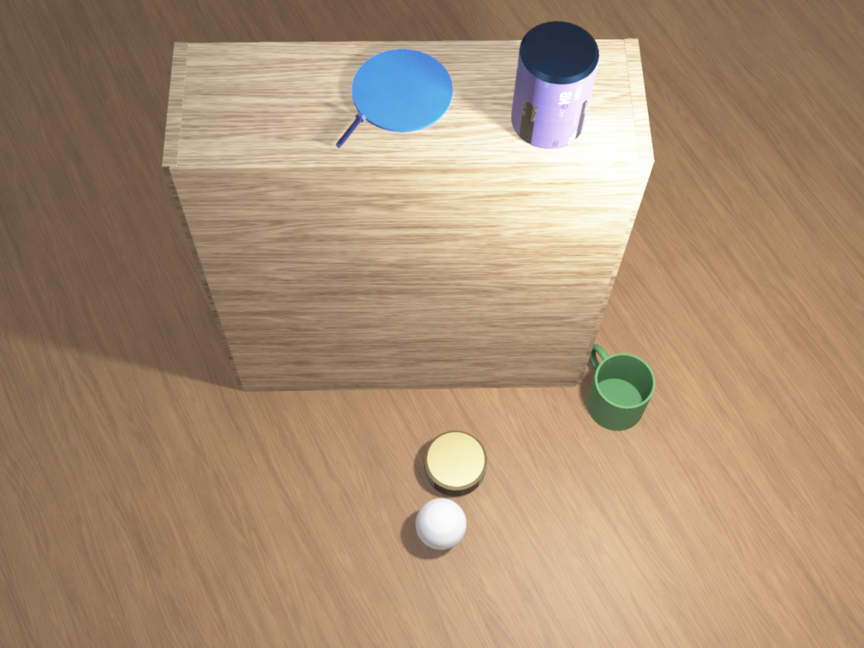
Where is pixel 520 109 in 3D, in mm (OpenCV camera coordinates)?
(86, -207, 1105)

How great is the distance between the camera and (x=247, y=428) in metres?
1.59

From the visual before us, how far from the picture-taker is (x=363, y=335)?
1.47m

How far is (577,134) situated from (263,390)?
2.225ft

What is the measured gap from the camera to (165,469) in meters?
1.56

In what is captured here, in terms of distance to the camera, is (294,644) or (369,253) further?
(294,644)

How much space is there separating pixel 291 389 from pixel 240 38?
25.48 inches

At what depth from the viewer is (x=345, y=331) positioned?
4.766 feet

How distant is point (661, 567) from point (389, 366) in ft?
1.47

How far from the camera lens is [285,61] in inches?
46.57

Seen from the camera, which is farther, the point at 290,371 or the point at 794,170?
the point at 794,170

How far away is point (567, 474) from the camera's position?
1.57m

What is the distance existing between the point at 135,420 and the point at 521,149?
74.7 cm

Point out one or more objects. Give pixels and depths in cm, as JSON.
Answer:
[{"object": "mug", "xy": [620, 388], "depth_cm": 162.4}]

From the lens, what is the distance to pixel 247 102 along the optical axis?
3.802ft

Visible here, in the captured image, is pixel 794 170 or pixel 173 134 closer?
pixel 173 134

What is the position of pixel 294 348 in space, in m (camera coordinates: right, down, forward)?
(-0.179, 0.032, 1.495)

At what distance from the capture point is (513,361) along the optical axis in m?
1.54
